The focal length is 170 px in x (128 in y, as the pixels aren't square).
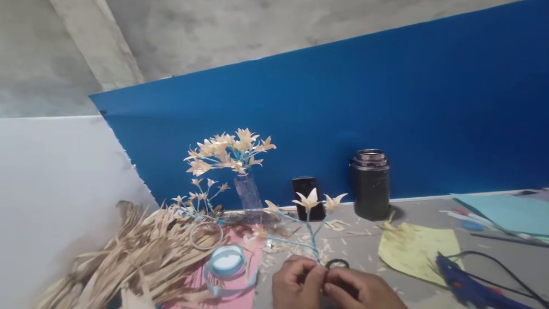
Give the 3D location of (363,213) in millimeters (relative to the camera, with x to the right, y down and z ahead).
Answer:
(245, 219, 517)

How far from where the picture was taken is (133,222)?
0.453 metres

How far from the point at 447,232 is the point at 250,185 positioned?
1.595ft

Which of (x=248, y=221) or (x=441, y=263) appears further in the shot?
(x=248, y=221)

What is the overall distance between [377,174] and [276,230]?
33.5 cm

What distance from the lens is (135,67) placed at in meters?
1.850

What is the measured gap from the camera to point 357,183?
1.642 ft

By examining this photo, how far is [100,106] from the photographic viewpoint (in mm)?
451

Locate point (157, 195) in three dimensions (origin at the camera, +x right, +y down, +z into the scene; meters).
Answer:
(-0.432, 0.201, 0.599)

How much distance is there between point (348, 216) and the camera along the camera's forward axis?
1.756ft

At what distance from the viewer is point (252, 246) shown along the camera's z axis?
43.9cm

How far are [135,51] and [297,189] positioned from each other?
109.36 inches

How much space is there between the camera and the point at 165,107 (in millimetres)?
457

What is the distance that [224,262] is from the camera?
38.3 centimetres

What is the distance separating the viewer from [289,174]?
1.799ft

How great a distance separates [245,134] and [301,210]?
1.129 ft

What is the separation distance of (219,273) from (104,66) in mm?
2840

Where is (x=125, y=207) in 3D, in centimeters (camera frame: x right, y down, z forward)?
(-43.4, 20.8, 46.2)

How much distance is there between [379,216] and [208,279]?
1.551ft
